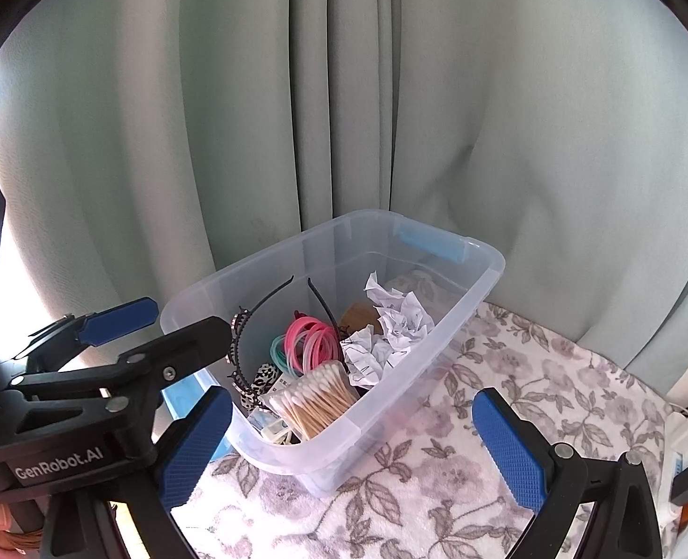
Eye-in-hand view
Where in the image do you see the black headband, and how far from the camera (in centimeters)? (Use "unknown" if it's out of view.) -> [264, 301], 30.3 cm
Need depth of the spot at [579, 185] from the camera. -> about 25.3 cm
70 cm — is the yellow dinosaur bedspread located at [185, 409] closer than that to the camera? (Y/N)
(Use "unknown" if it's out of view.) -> unknown
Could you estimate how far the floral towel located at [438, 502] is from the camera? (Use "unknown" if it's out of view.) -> about 20.8 cm
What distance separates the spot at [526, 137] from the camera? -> about 27.4 cm
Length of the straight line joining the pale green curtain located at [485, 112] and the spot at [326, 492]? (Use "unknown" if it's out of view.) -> about 48.2 cm
